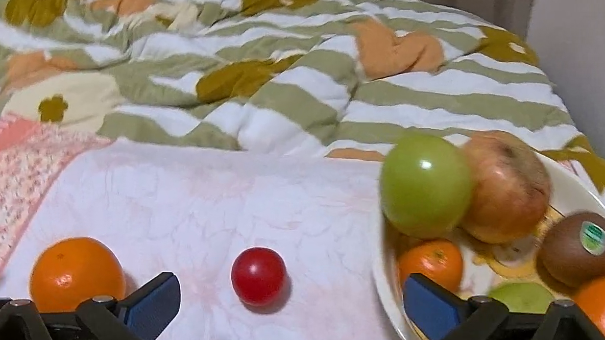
If the green apple at (426, 186) were shoved to the left across the picture, would it head toward the middle or the edge?

the middle

To line the kiwi up horizontally with the green apple at (426, 186) in the image, which way should it not slide, left or right?

right

Sweeping your gaze from the left side of the picture, which of the kiwi or the red fruit at (259, 275) would you notice earlier?

the red fruit

Which would a vertical shutter slit moving right-to-left across the frame expose last, the orange at (77, 274) or the reddish apple at (509, 191)?

the orange

